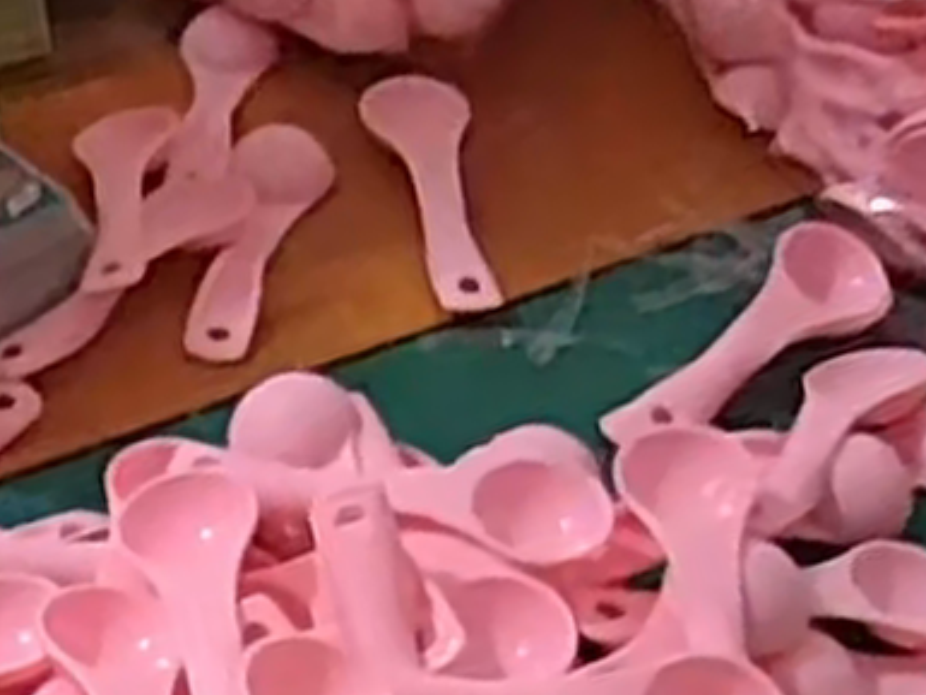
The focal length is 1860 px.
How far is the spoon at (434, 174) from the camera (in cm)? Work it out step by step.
Edge pixels: (396, 74), (497, 308)
Actual span across the line of sight ≈ 8.5 cm
Apparent span = √((497 − 396)² + (308 − 74)²) = 255 px
Depth = focal length × actual span / apparent span = 1860 × 8.5 / 255 = 62.0 cm
